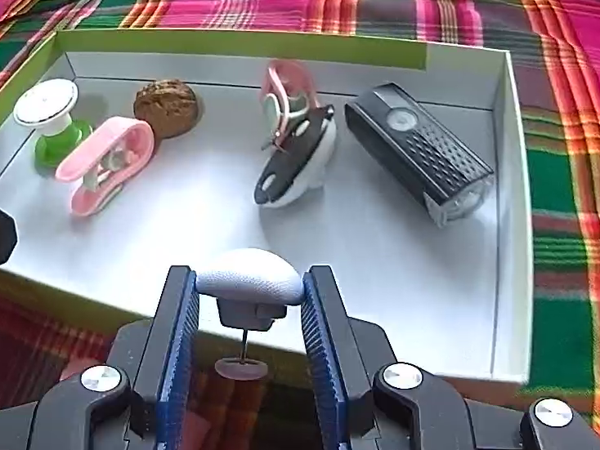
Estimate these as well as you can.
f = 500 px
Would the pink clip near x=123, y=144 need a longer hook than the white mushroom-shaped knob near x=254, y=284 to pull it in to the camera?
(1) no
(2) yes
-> 2
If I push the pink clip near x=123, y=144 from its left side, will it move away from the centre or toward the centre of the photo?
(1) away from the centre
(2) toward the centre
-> 2
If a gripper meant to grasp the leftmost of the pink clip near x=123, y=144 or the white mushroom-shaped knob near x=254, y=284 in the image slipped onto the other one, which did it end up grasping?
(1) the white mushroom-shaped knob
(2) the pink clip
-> 1
